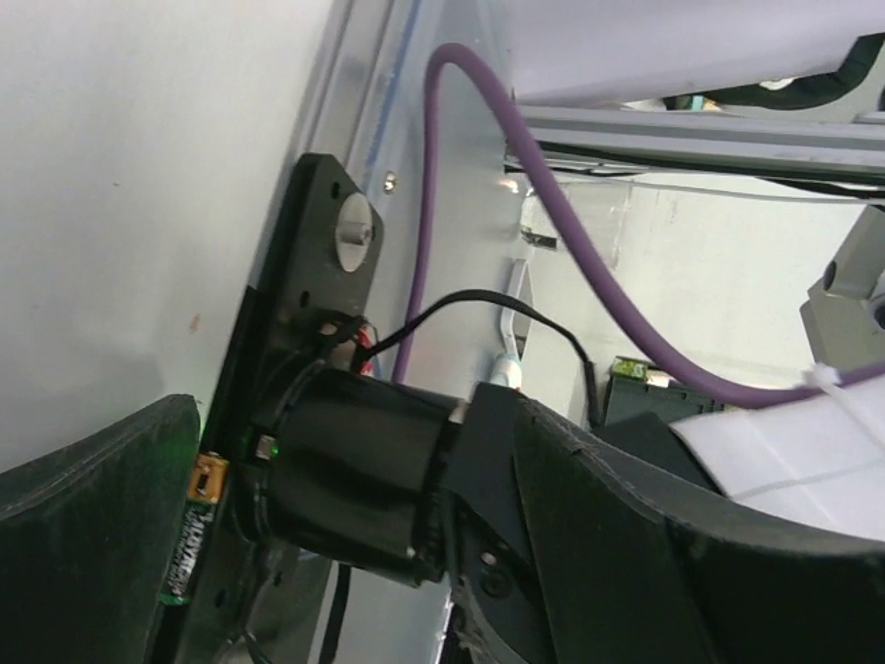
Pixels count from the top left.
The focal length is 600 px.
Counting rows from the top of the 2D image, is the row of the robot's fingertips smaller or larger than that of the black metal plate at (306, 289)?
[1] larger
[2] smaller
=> 1
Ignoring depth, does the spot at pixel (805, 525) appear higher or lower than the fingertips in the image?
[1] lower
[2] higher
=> 1
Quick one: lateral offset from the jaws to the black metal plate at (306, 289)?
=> Left 18 millimeters
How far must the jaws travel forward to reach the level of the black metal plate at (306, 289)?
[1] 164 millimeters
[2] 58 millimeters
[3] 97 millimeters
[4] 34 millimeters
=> 2
